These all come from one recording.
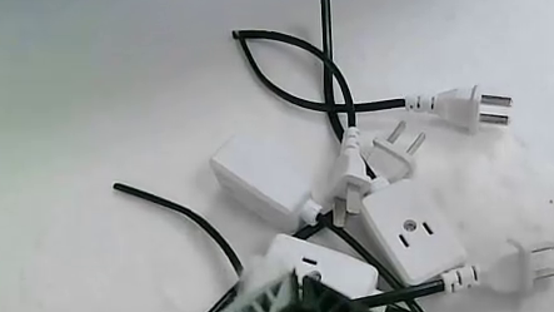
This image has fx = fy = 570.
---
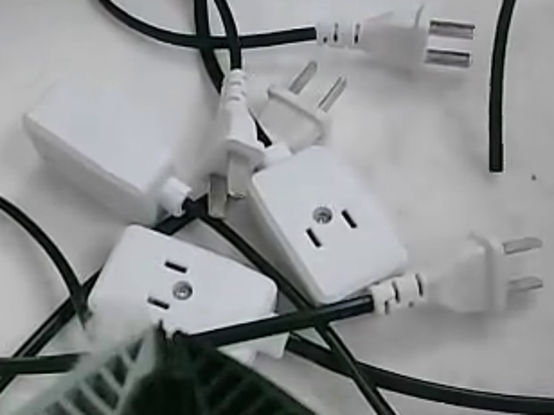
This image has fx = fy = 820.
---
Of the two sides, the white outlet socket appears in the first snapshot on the right.
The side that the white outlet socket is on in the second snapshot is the left.
